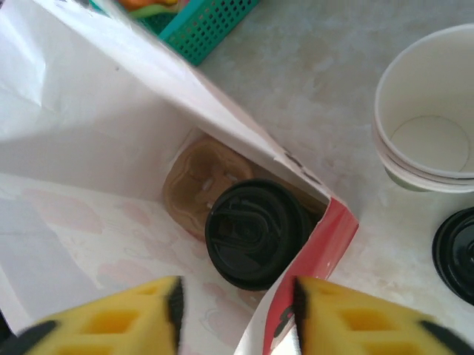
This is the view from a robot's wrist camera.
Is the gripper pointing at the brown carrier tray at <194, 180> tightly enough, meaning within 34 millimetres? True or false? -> false
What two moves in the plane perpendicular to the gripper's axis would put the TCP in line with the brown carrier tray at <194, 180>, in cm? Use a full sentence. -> To line the gripper up with the brown carrier tray at <194, 180> in its own frame, it should move 4.7 centimetres to the left and 7.0 centimetres down.
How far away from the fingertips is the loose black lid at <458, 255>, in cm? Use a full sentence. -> Measured at the fingertips, my distance to the loose black lid at <458, 255> is 25.5 centimetres.
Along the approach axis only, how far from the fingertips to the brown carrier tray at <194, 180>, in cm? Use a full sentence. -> Only counting the approach direction, the brown carrier tray at <194, 180> is forward of the fingertip plane by 22.5 centimetres.
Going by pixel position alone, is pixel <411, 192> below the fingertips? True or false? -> False.
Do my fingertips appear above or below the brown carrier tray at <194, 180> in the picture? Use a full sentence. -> In the picture, the fingertips are below the brown carrier tray at <194, 180>.
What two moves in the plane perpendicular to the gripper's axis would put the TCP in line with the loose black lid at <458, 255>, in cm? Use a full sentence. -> Aligning the claw with the loose black lid at <458, 255> in the tool frame takes 19.6 centimetres to the right and 9.8 centimetres down.
